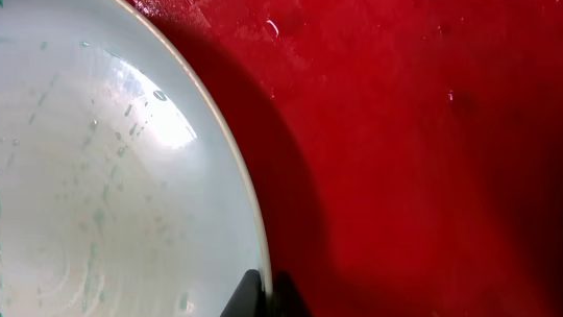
* **estimated depth of the spot at pixel (171,291):** 11.0 centimetres
* **the spot at pixel (409,88) observed depth:** 9.0 centimetres
* **the spot at pixel (200,117) depth estimate:** 9.8 centimetres
